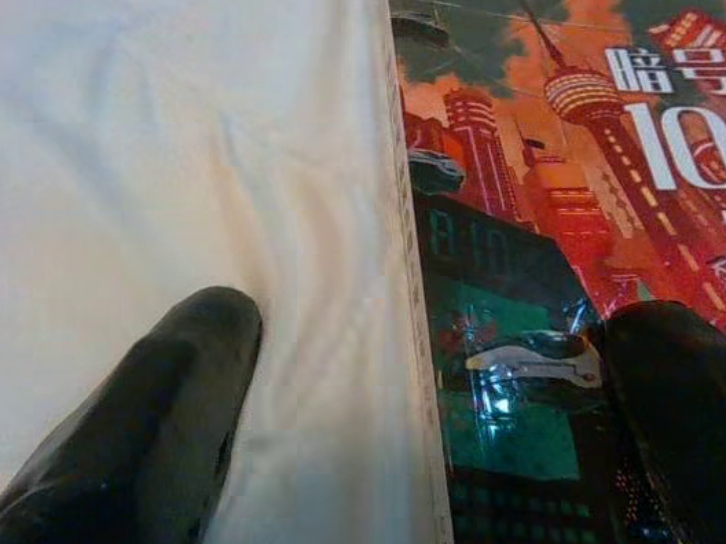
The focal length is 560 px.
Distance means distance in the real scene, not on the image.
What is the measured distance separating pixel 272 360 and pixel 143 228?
37 millimetres

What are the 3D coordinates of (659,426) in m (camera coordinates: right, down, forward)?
(0.043, 0.022, 0.076)

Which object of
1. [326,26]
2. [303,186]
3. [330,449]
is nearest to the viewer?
[330,449]

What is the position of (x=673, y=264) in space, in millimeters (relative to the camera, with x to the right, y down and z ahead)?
(62, -1, 107)

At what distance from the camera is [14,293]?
0.103 metres

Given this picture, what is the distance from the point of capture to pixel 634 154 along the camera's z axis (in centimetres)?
11.9

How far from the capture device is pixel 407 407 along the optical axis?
0.308 ft

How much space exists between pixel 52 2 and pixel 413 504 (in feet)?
0.468

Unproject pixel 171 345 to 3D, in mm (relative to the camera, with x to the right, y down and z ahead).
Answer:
(-26, 10, 76)

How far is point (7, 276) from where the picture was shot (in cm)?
10.4

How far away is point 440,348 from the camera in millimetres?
98

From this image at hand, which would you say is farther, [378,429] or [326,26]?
[326,26]

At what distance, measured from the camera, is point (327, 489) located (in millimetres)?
88

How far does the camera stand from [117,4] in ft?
0.458

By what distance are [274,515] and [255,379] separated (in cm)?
2.3

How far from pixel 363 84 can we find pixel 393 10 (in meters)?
0.028

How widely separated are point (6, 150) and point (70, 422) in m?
0.076

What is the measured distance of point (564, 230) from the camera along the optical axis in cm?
11.0

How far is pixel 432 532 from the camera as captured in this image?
83mm

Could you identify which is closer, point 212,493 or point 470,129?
point 212,493

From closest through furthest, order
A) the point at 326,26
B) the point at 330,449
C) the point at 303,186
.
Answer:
the point at 330,449 → the point at 303,186 → the point at 326,26

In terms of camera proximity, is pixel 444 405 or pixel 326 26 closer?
pixel 444 405

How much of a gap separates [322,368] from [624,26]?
0.119 metres
